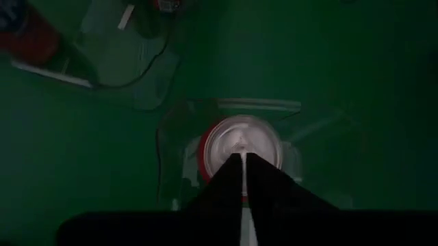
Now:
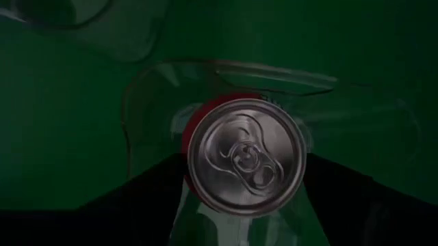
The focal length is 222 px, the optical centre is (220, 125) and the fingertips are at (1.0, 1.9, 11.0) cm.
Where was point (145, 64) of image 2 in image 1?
[161, 111]
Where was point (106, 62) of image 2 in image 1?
[132, 112]
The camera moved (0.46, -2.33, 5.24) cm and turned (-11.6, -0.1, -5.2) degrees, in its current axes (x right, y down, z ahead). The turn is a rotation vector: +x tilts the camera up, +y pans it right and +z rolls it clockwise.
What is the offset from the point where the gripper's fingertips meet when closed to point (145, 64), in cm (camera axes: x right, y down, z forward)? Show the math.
In image 1: (161, 111)
Lens distortion: small
With the camera's turn undone = (161, 111) rotated by (11.6, 0.1, 5.2) degrees = (163, 59)
Parallax in x = 163 - 145 = 18 px
Pixels from centre = 163 - 220 = -57 px
Depth = (focal length · move right - pixels from centre · move ahead) / parallax = (222 · 0.46 - (-57) · 5.24) / 18 = (102.12 - (-298.68)) / 18 = 400.8 / 18 = 22.3 cm
Right of the camera = (x - centre x) · depth / focal length = (145 - 220) · 22.3 / 222 = -7.5 cm
Down from the camera = (y - centre y) · depth / focal length = (64 - 125) · 22.3 / 222 = -6.1 cm
From the fingertips = (right, down, depth) - fingertips = (-7.5, -6.1, 22.3) - (1.0, 1.9, 11.0) = (-8.5, -8.0, 11.3) cm
Between the fingers? no
